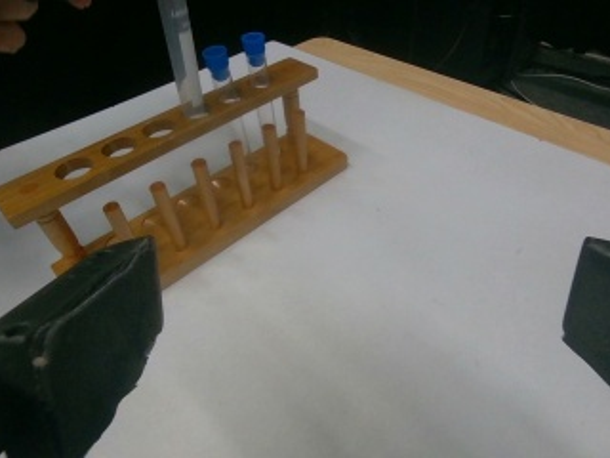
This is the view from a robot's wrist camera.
The range from the camera to the spot at pixel column 525, row 149 is 38.0 cm.
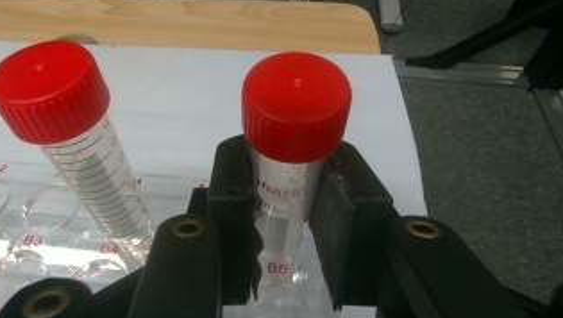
The range from the camera to the spot at pixel column 331, row 238 is 8.3 cm.
